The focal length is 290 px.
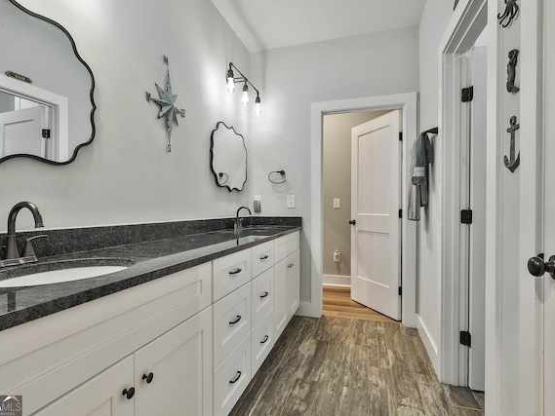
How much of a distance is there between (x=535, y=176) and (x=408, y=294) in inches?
81.0

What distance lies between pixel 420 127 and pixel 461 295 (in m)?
1.46

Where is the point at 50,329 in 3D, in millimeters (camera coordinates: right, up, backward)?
(-469, -252, -590)

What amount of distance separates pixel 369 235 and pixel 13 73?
9.85ft

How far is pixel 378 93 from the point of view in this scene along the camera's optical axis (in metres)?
2.72

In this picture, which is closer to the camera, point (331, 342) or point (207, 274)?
point (207, 274)

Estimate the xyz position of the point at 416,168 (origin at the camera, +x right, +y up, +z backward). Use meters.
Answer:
(1.00, 0.29, -2.12)

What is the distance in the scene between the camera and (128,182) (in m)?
1.51

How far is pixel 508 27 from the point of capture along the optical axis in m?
1.07

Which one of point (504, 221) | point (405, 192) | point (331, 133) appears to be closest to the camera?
point (504, 221)

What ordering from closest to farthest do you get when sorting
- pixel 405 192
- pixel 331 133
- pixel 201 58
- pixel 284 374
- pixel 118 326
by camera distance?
pixel 118 326, pixel 284 374, pixel 201 58, pixel 405 192, pixel 331 133

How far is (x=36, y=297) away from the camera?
60cm

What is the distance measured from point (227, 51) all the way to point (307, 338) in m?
2.58

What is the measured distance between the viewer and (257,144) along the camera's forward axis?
3028mm

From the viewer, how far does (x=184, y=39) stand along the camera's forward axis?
1.99m

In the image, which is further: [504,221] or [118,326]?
[504,221]

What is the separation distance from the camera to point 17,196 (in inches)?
40.3

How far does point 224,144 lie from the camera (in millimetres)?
2486

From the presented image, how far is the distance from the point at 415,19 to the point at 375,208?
173 cm

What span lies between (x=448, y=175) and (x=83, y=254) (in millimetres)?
1964

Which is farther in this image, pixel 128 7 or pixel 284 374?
pixel 284 374

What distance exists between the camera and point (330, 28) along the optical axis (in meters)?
2.68

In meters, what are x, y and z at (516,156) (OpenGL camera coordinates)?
(0.83, 0.18, -1.02)
